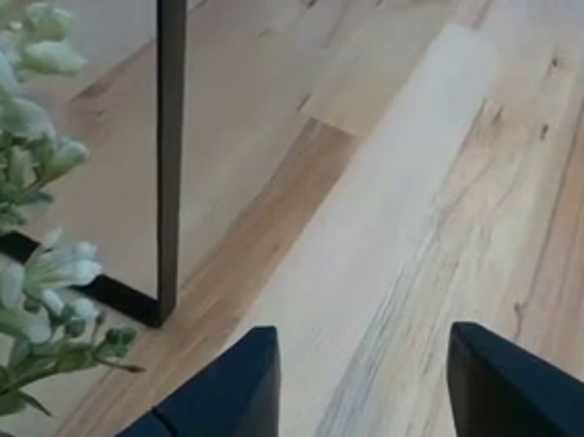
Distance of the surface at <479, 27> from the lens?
Roughly 43.9 centimeters from the viewpoint.

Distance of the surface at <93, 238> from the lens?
Roughly 27.0 centimeters from the viewpoint.

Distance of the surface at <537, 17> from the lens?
Roughly 46.3 centimeters from the viewpoint.

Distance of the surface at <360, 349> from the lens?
Roughly 25.3 centimeters from the viewpoint.

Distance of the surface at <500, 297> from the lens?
Roughly 28.2 centimeters from the viewpoint.

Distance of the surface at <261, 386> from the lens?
Roughly 8.3 centimeters from the viewpoint.

